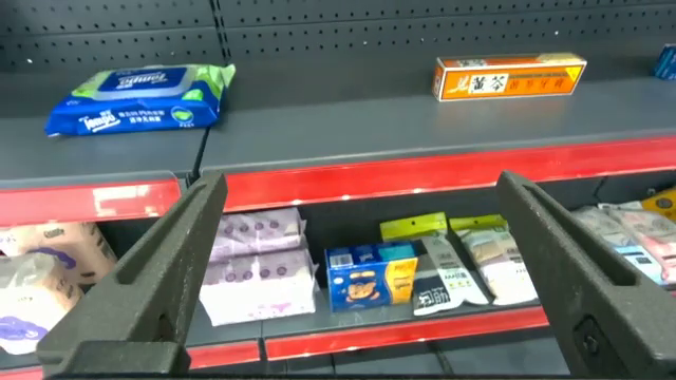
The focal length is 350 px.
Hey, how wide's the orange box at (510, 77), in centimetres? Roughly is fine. The orange box at (510, 77) is approximately 5 centimetres in width.
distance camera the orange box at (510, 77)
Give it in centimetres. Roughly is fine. The camera sees the orange box at (510, 77) at a depth of 45 centimetres.
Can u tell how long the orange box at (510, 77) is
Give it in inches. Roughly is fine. The longest visible dimension of the orange box at (510, 77) is 8 inches.
